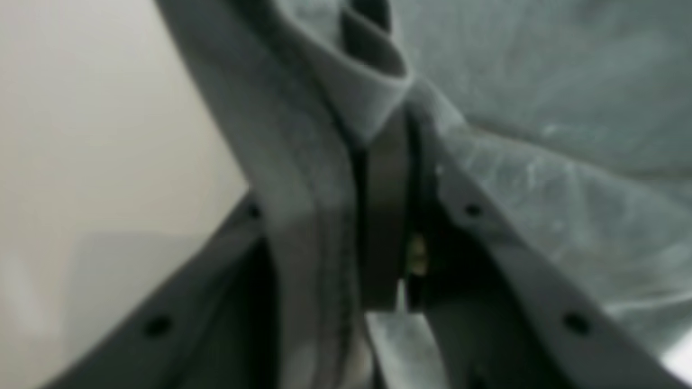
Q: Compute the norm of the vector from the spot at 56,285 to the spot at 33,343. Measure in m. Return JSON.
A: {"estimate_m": 0.016}
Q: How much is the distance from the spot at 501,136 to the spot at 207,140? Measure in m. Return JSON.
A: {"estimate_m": 0.092}
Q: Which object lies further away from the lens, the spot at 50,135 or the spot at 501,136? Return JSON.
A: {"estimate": "spot at 501,136"}
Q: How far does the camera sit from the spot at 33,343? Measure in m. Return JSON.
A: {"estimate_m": 0.140}
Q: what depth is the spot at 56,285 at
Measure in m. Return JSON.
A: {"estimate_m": 0.140}
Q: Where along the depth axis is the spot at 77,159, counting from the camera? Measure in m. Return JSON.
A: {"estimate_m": 0.138}
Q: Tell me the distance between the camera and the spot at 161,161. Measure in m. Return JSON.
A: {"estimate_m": 0.145}
